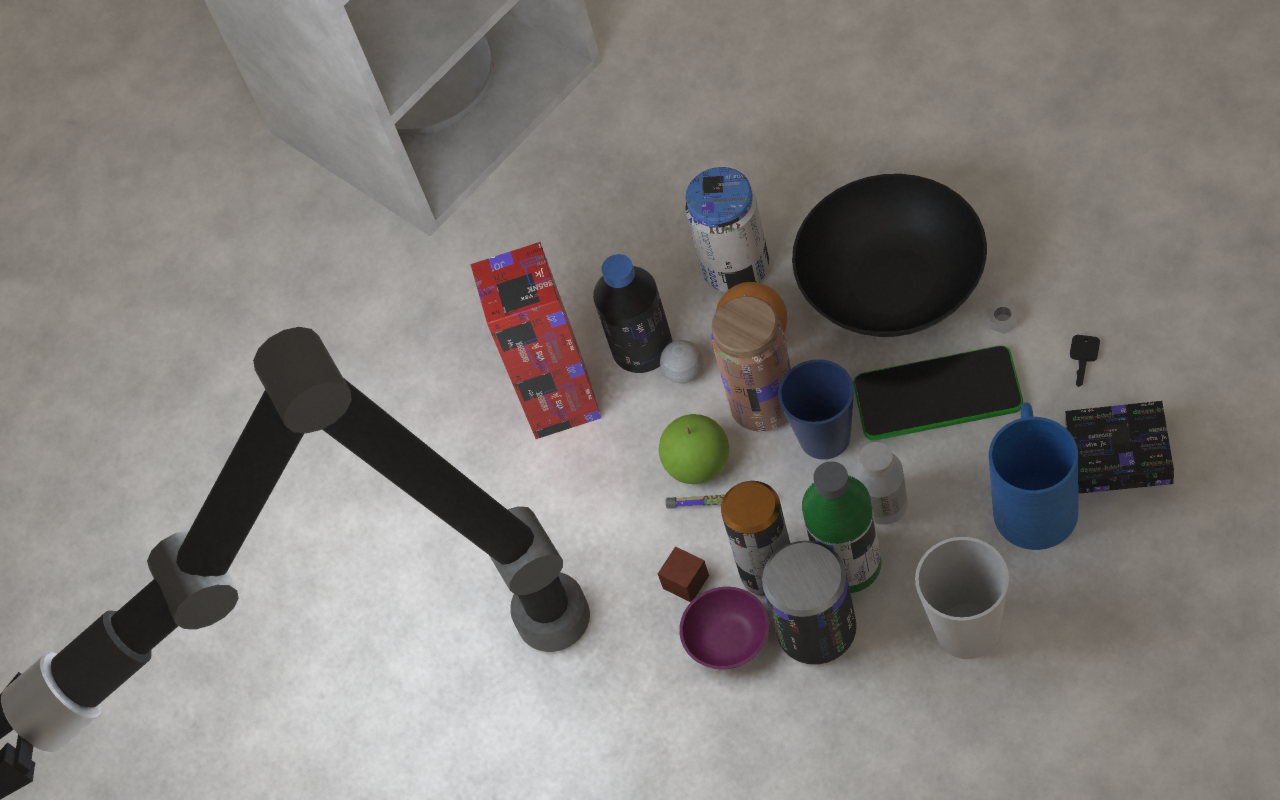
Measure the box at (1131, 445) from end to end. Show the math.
Physical size ≈ 8.2 cm
Endpoints: (1078, 451), (1168, 442)
Size in the image = √((1168 - 1078)² + (451 - 442)²) = 90 px
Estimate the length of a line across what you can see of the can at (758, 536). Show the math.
Physical size ≈ 5.1 cm
Endpoints: (731, 545), (786, 529)
Size in the image = √((786 - 731)² + (545 - 529)²) = 57 px
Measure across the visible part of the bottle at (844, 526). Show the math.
Physical size ≈ 5.8 cm
Endpoints: (808, 534), (873, 520)
Size in the image = √((873 - 808)² + (534 - 520)²) = 66 px
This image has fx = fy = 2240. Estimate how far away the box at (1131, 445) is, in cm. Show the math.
Distance = focal length · physical size / size in the image = 2240 · 8.2 / 90 = 204.1 cm
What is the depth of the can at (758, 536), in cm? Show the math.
Distance = focal length · physical size / size in the image = 2240 · 5.1 / 57 = 200.4 cm
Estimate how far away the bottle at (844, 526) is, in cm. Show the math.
Distance = focal length · physical size / size in the image = 2240 · 5.8 / 66 = 196.8 cm
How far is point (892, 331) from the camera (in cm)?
218.0
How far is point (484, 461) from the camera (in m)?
2.21
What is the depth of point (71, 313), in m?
2.39
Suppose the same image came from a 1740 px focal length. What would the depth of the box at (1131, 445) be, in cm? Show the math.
Distance = focal length · physical size / size in the image = 1740 · 8.2 / 90 = 158.5 cm
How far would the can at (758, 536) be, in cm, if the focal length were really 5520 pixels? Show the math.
Distance = focal length · physical size / size in the image = 5520 · 5.1 / 57 = 493.9 cm
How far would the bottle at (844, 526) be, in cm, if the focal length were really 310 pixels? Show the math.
Distance = focal length · physical size / size in the image = 310 · 5.8 / 66 = 27.2 cm
